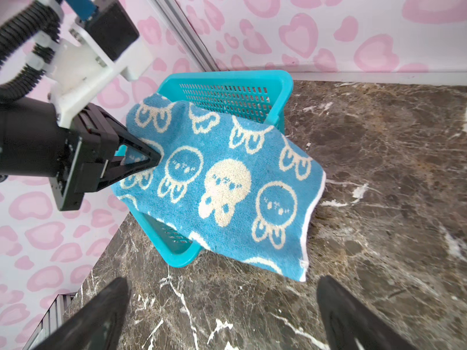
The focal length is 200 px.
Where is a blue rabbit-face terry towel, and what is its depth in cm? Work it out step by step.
Location: (233, 186)
Endpoints: (200, 244), (243, 118)
Size in the image = √((243 - 200)² + (244 - 118)²) = 133 px
Physical size ≈ 13.4 cm
Depth = focal length × physical size / size in the image = 200 × 13.4 / 133 = 20.2 cm
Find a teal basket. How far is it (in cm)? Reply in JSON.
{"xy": [251, 95], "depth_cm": 31.1}
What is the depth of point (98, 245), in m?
0.561
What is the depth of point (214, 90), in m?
0.369
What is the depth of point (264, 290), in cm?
25.5
